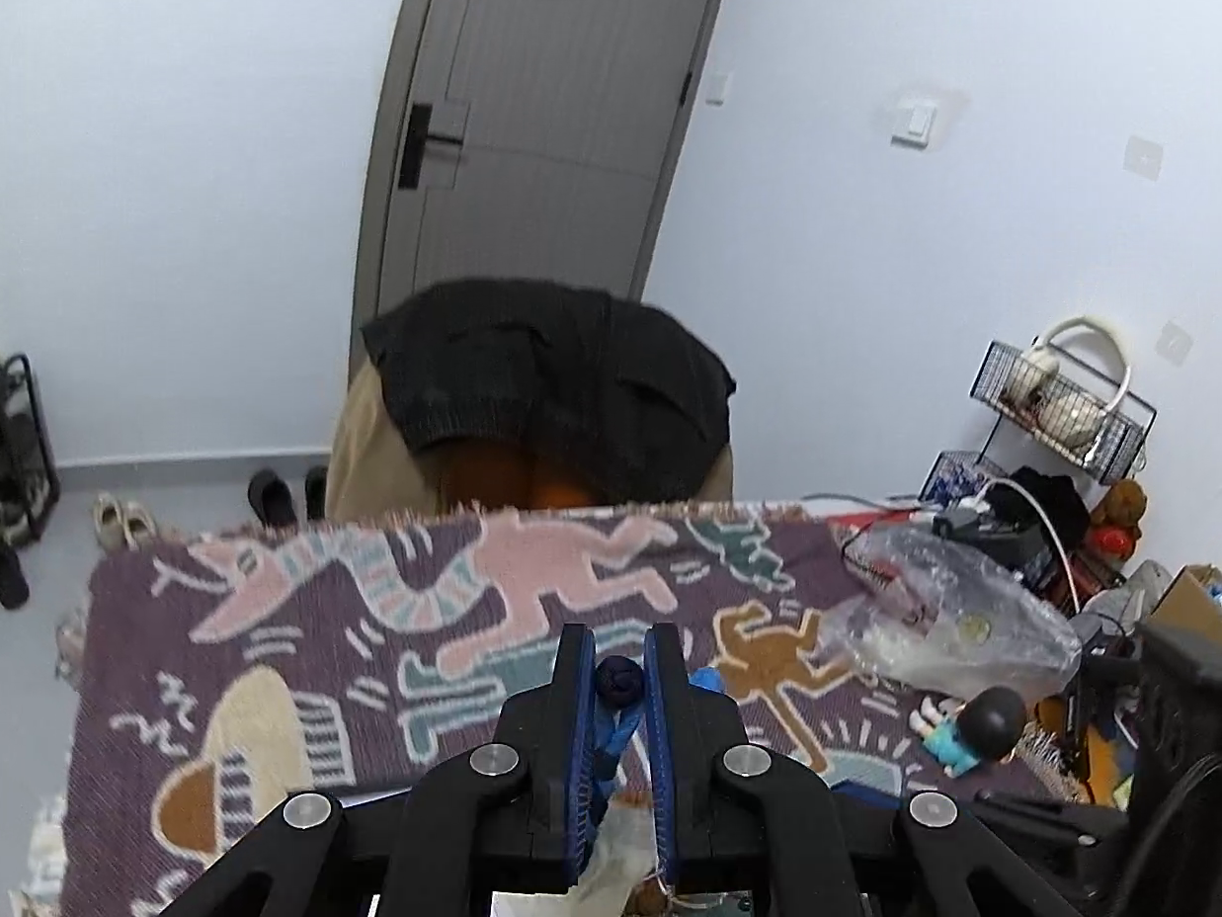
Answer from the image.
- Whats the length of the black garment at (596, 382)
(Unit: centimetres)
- 49 cm
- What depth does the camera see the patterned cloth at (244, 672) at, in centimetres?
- 37 cm
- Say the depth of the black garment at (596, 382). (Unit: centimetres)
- 76 cm
